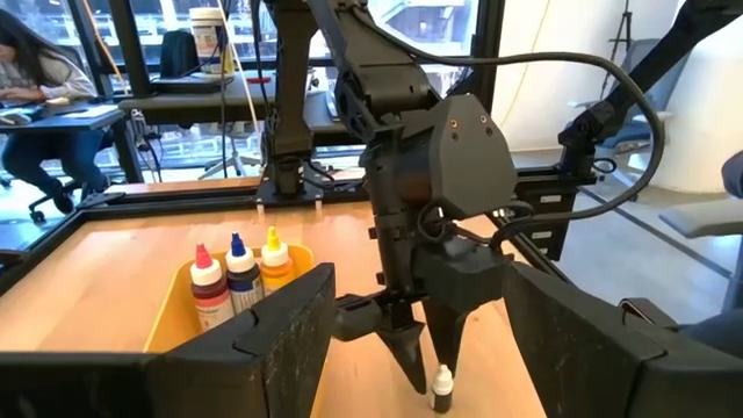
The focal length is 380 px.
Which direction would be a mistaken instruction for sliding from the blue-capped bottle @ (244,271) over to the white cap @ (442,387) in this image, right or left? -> Left.
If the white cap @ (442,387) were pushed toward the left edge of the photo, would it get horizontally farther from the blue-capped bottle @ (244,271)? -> No.
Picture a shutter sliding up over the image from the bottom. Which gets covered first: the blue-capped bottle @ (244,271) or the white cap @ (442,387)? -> The white cap.
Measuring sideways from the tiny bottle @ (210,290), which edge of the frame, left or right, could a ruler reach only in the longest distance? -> Right.
